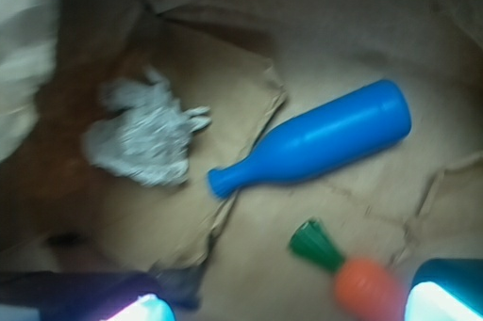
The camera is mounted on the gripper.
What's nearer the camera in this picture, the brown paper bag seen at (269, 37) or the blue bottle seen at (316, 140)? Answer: The blue bottle
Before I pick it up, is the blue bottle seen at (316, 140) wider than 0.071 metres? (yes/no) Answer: No
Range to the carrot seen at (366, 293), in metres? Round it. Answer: 0.16 metres
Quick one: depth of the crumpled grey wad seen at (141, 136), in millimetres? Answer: 161 millimetres
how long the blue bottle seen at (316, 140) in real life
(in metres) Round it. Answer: 0.11 metres
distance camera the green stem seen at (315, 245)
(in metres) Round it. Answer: 0.17 metres
